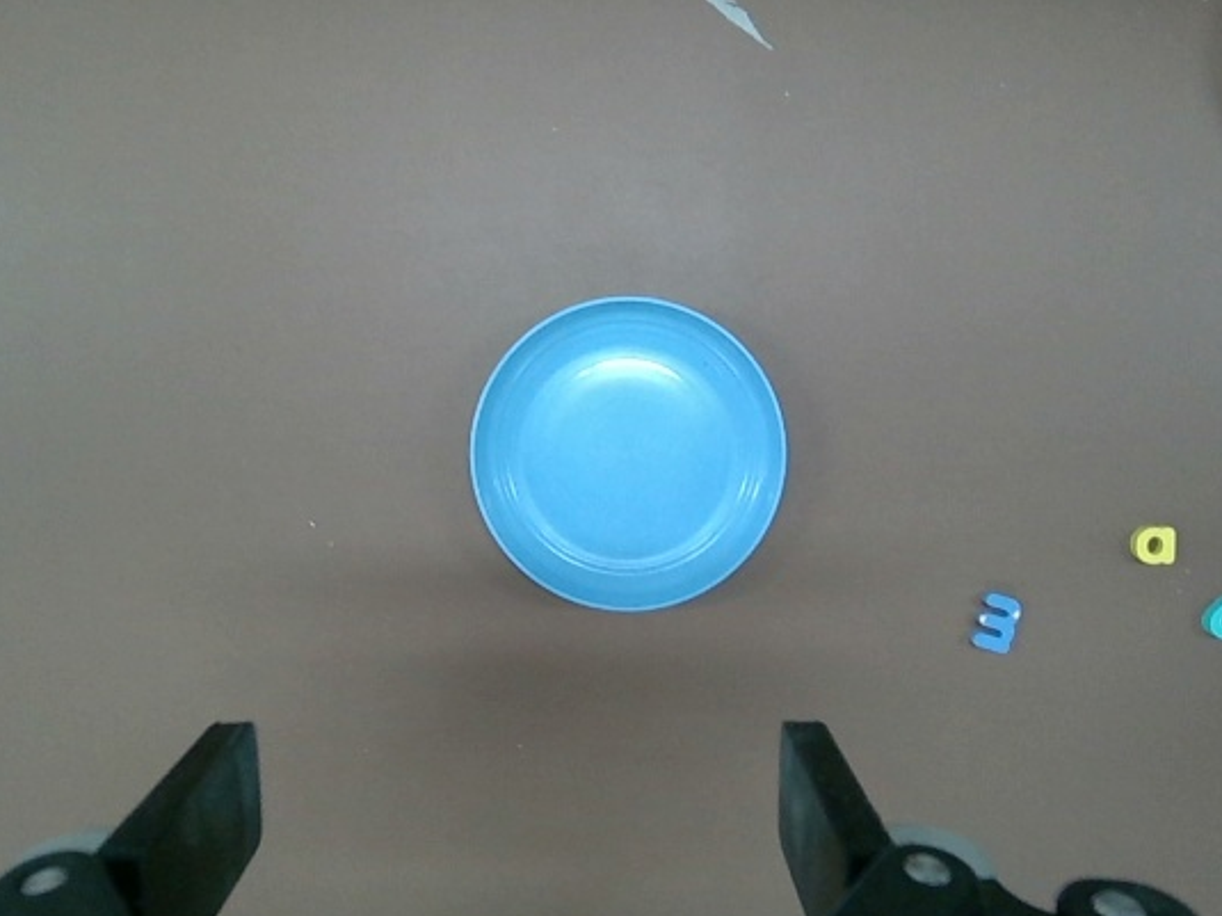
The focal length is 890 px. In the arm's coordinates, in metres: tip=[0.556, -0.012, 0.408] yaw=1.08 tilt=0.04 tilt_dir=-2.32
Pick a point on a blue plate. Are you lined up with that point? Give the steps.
Blue plate: pixel (631, 455)
Spot straight below the gripper: (589, 455)
Gap right in the picture ≈ 0.026 m
Gap up in the picture ≈ -0.001 m
Picture right, in the arm's axes = (cos(yaw), sin(yaw)) = (cos(1.08), sin(1.08)) = (0.471, 0.882)
Picture up, in the arm's axes = (-sin(yaw), cos(yaw)) = (-0.882, 0.471)
Move = gap right × picture right + gap up × picture up = 0.026 × (0.471, 0.882) + (-0.001) × (-0.882, 0.471) = (0.013, 0.022) m
New position = tip + move = (0.556, -0.012) + (0.013, 0.022) = (0.569, 0.010) m
Length of the move = √(0.013² + 0.022²) = 0.026 m
Lined up (within 0.02 m)? 0.026 ≥ 0.02, so no
